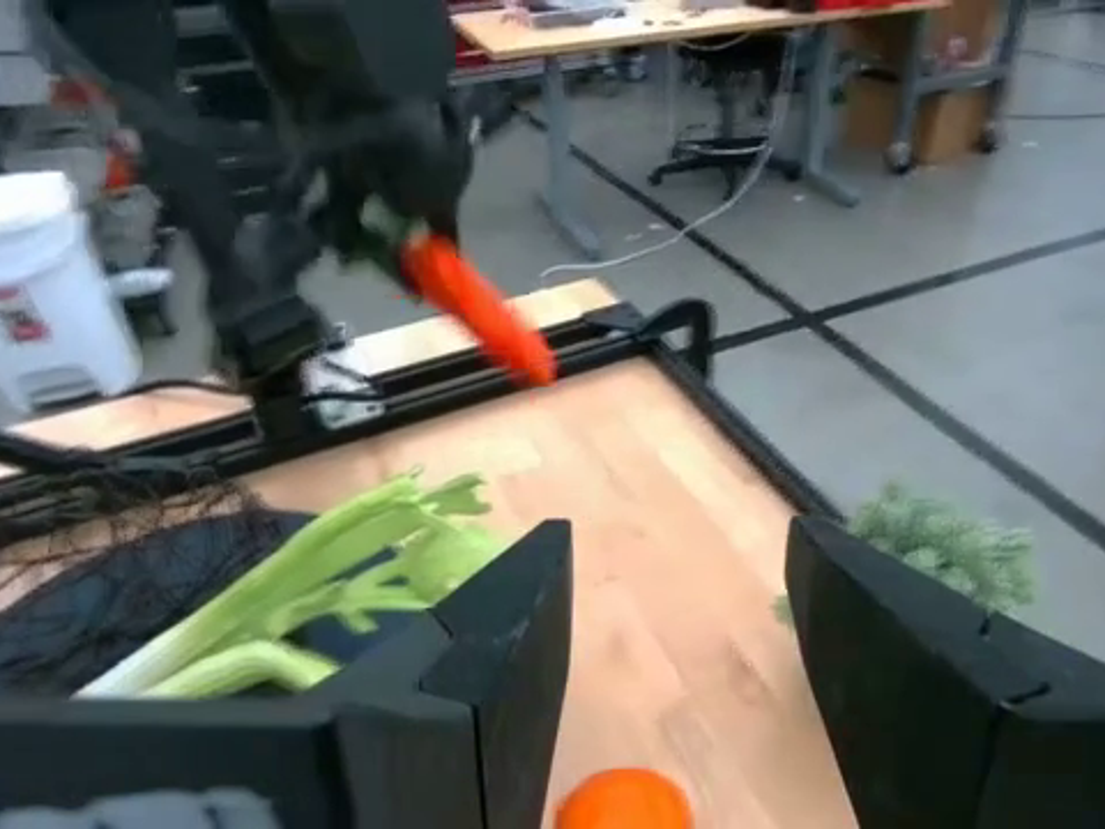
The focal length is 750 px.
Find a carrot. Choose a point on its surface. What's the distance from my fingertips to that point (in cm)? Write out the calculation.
Where the fingertips would meet: pixel (678, 546), depth ≈ 10.9 cm
Carrot: pixel (479, 312), depth ≈ 46.4 cm
Forward = object depth - fingertip depth = 46.4 - 10.9 = 35.5 cm
Right of the fingertips ≈ -8.9 cm
Down from the fingertips ≈ -8.5 cm
Straight-line distance = sqrt(forward^2 + right^2 + down^2) = sqrt(35.5^2 + (-8.9)^2 + (-8.5)^2) = 37.6 cm
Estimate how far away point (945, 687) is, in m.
0.065
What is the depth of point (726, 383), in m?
2.190
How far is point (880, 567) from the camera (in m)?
0.086
